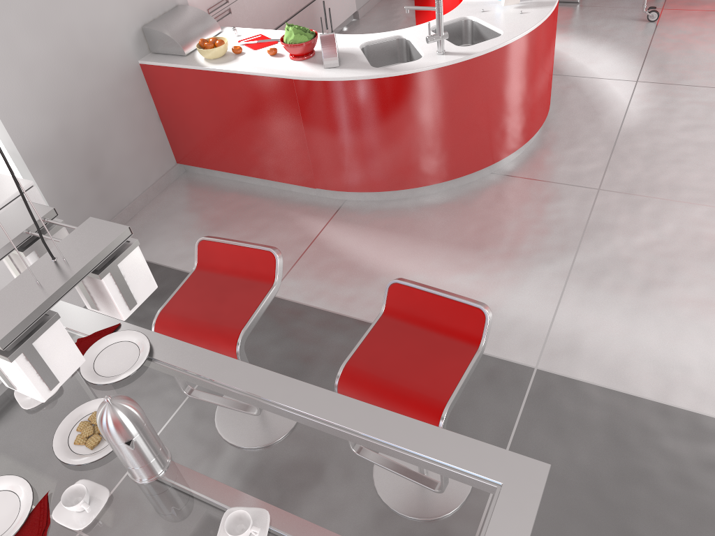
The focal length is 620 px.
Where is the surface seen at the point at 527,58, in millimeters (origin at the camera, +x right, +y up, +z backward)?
(1029, 1270, -3749)

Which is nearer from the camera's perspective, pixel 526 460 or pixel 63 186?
pixel 526 460

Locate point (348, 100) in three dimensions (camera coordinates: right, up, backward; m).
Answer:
(-0.05, 0.97, -3.56)

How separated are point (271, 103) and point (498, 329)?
1.92 m

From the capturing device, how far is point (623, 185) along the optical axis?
12.6 ft

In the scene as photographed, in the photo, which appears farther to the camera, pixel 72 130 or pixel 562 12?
pixel 562 12

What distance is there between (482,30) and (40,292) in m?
3.47

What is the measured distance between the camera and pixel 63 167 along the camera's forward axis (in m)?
3.74

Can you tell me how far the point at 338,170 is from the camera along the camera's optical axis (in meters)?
3.92

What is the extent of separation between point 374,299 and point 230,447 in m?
1.84

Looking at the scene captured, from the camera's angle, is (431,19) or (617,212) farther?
(431,19)

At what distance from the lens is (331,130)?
3.73 meters

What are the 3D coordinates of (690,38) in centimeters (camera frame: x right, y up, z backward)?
(281, 194, -523)

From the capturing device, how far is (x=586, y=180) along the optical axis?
3932 millimetres

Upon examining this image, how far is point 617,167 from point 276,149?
2205mm

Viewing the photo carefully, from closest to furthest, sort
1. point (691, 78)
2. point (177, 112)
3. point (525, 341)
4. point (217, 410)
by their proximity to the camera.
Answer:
point (217, 410)
point (525, 341)
point (177, 112)
point (691, 78)

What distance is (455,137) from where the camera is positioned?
3.77m

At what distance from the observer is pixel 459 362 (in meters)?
2.05

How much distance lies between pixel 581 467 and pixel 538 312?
0.87 meters

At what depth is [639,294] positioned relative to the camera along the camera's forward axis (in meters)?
3.16

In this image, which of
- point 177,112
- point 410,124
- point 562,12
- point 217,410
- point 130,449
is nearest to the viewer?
point 130,449

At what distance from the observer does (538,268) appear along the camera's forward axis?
339cm

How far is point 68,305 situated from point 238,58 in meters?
2.28
